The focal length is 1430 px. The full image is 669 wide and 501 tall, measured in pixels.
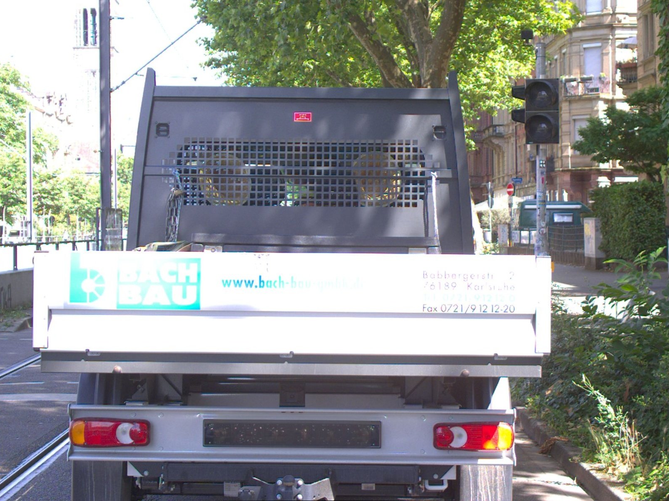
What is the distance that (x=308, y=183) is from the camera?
26.6 feet

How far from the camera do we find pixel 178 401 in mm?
6327

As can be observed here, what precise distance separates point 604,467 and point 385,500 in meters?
2.06

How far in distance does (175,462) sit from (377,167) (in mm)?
2590

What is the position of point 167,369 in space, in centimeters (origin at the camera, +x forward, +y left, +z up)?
(574, 67, -47)

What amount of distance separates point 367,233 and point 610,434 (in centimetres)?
227

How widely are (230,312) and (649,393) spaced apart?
461 centimetres

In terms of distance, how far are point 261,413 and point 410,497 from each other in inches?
32.7

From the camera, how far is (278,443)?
6.21 metres

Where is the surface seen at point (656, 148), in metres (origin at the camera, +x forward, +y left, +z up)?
(42.33, -9.49, 2.99)

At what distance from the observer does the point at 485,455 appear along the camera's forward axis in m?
6.09

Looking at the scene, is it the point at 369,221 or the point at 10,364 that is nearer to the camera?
the point at 369,221

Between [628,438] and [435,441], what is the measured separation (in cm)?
358

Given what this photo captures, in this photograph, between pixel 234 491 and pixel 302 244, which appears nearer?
pixel 234 491

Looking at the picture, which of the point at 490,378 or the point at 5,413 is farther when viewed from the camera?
the point at 5,413

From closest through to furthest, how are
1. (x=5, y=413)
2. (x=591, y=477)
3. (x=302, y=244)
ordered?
1. (x=302, y=244)
2. (x=591, y=477)
3. (x=5, y=413)

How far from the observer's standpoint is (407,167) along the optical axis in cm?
812

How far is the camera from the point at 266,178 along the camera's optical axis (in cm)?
812

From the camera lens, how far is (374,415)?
7.03m

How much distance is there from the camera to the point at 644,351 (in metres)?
10.1

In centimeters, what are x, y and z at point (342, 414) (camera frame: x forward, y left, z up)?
(690, -4, -79)

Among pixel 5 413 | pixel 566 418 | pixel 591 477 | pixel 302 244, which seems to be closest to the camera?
pixel 302 244

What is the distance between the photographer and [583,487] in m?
8.50
